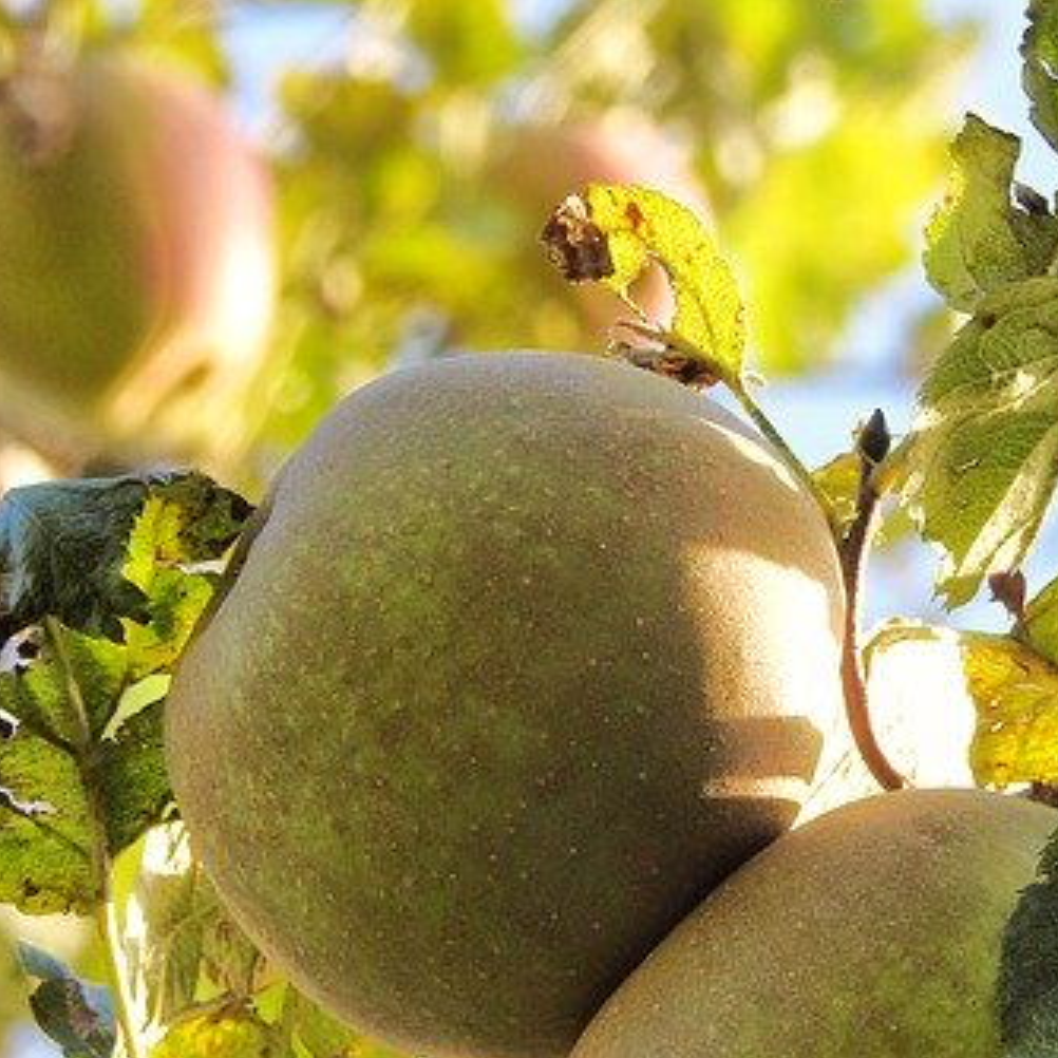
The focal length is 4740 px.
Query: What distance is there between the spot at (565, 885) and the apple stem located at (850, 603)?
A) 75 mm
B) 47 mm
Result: B
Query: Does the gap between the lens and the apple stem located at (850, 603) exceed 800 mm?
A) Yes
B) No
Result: B
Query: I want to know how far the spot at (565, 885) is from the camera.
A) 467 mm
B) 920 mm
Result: A
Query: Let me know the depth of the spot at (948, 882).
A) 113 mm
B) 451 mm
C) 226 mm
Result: B
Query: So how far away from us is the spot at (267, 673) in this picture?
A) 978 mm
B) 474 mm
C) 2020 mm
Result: B
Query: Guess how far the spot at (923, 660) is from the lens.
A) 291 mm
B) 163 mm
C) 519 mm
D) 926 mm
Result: C
